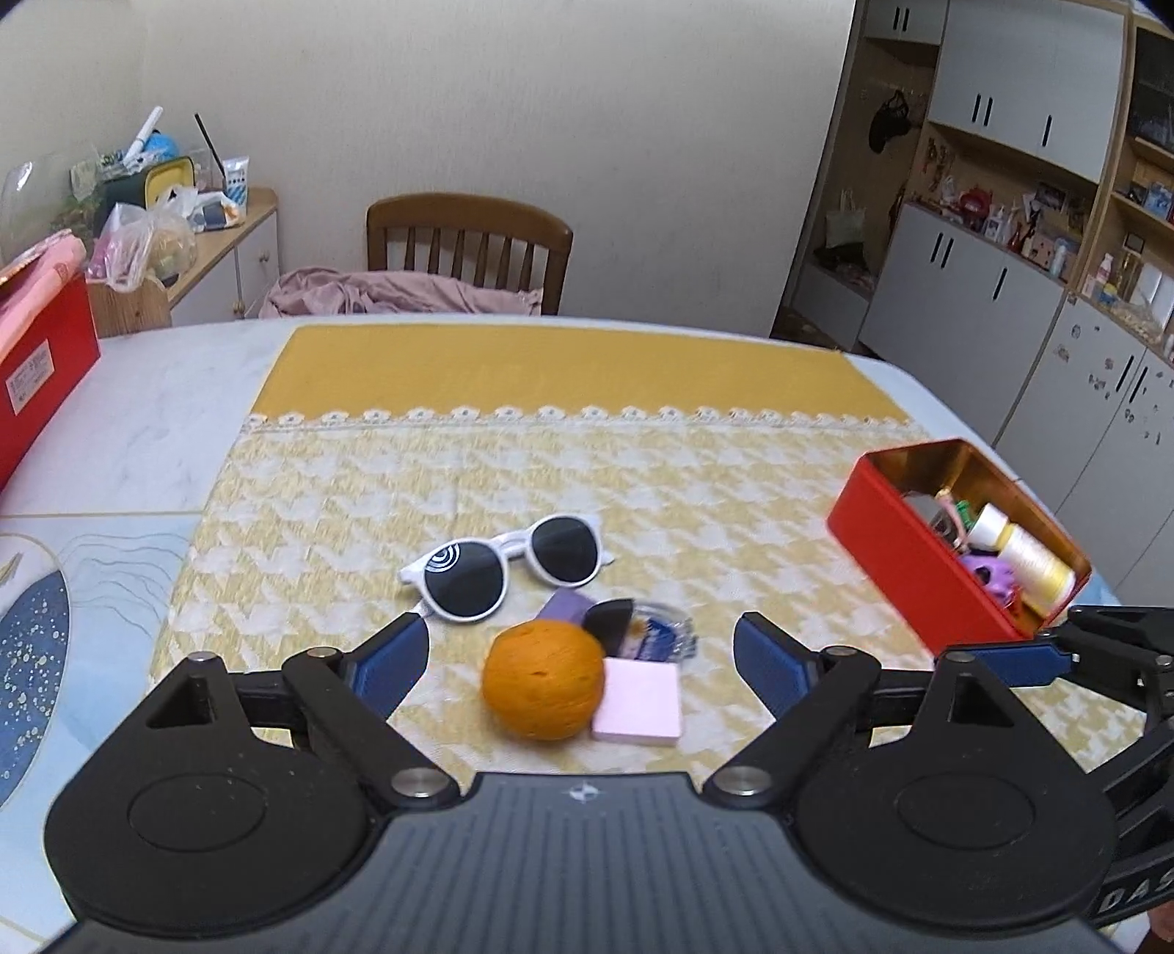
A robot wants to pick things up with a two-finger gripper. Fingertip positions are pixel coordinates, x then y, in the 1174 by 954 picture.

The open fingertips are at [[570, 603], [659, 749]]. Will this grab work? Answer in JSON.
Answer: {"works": false, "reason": "slips"}

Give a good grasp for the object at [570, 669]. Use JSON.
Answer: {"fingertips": [[461, 677], [623, 707]]}

